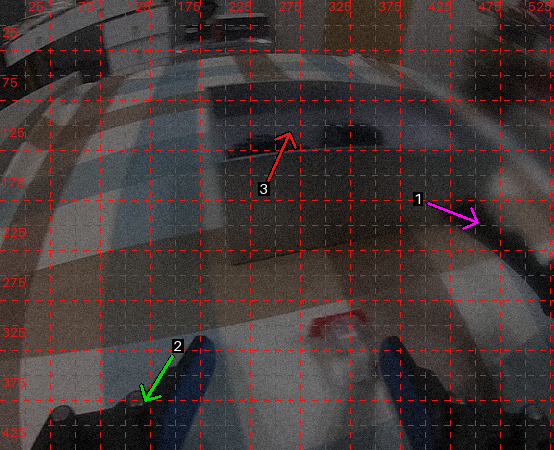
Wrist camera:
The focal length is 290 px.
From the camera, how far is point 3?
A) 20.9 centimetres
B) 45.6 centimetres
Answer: A) 20.9 centimetres
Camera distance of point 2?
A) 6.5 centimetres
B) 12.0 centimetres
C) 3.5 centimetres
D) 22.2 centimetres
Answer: A) 6.5 centimetres
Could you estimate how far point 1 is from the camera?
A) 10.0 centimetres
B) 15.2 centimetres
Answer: A) 10.0 centimetres
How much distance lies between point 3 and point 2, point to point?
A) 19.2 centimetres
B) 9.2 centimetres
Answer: A) 19.2 centimetres
